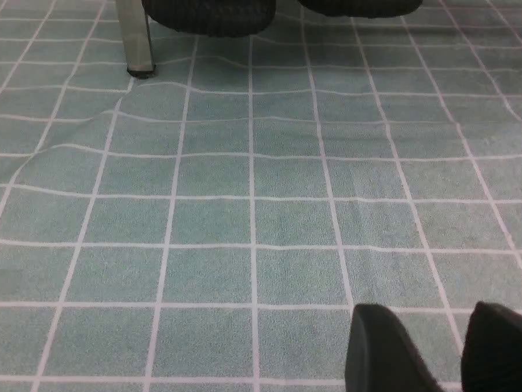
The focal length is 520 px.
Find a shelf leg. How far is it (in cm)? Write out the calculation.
Position in the image: (136, 37)
Edge pixels: (122, 40), (149, 35)
Apparent size = sqrt((149 - 122)^2 + (40 - 35)^2) = 27 px
Actual size: about 2.1 cm
Depth = focal length * actual size / apparent size = 520 * 2.1 / 27 = 40.4 cm
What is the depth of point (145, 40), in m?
0.393
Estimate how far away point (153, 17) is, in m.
0.327
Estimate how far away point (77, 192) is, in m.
0.316
